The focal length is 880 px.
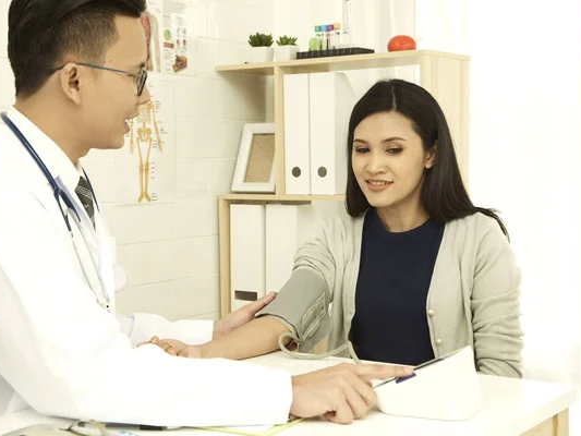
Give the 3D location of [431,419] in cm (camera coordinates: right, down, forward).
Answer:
(21, 31, 135)

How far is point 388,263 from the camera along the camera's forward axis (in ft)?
7.64

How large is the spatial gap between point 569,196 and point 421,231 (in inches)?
59.2

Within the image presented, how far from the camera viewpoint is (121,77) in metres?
1.73

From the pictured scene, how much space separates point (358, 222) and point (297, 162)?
1.19 metres

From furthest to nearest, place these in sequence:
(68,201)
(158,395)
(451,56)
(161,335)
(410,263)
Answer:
(451,56) → (410,263) → (161,335) → (68,201) → (158,395)

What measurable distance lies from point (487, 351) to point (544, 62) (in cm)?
184

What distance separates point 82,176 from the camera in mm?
1765

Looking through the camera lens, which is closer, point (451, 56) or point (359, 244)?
point (359, 244)

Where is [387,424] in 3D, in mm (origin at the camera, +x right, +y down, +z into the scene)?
(146, 311, 1330)

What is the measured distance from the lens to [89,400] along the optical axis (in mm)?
1292

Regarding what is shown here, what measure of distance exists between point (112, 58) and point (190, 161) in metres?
1.95

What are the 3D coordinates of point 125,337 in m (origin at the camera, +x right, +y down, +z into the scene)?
(-0.26, 0.19, 1.38)

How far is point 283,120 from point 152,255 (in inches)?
30.3

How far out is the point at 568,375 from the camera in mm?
3633

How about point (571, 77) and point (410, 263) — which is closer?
point (410, 263)

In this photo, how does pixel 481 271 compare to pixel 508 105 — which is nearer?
pixel 481 271

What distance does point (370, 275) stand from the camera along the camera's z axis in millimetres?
2338

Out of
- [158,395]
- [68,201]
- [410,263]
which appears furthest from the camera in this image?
[410,263]

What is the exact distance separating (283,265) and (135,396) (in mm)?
2350

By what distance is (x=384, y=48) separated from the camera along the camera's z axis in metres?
3.98

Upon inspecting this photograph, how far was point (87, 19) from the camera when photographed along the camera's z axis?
1685mm

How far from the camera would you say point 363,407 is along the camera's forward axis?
1.35 meters
